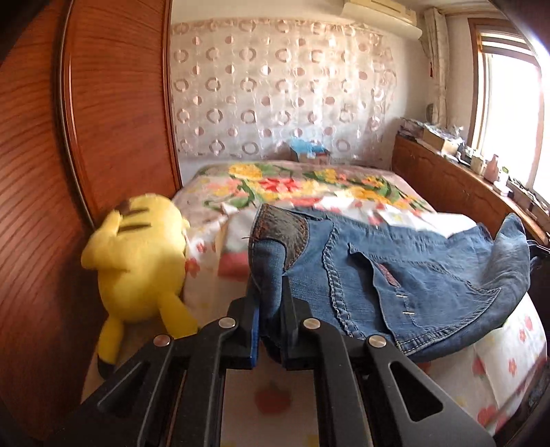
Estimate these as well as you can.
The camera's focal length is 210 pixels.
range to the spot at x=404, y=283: 19 cm
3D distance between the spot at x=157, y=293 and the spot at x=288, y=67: 202 cm
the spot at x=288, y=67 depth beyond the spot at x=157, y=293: 114 cm
